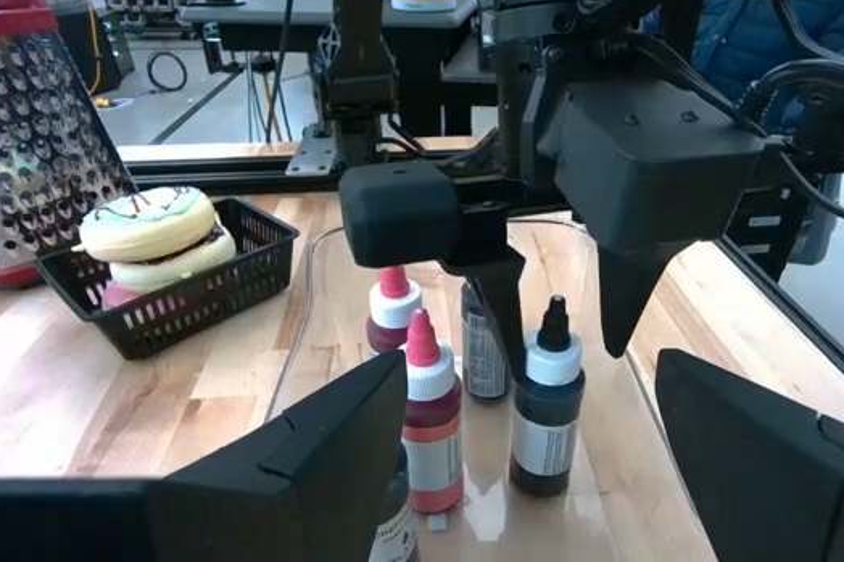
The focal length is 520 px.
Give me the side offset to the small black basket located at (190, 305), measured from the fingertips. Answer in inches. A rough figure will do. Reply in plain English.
For the fingers to line up with the small black basket located at (190, 305), the hand should shift 9 inches left.
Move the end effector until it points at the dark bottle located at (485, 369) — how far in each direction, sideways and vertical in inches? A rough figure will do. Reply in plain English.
The alignment correction needed for the dark bottle located at (485, 369) in the gripper's frame is 0 inches left and 4 inches down.
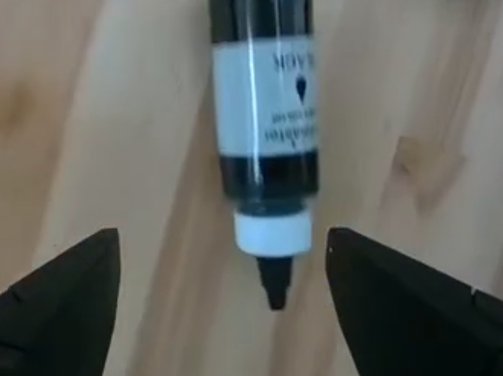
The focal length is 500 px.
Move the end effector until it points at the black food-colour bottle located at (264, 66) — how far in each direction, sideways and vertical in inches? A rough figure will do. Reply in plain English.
The alignment correction needed for the black food-colour bottle located at (264, 66) in the gripper's frame is 1 inch right and 1 inch up.
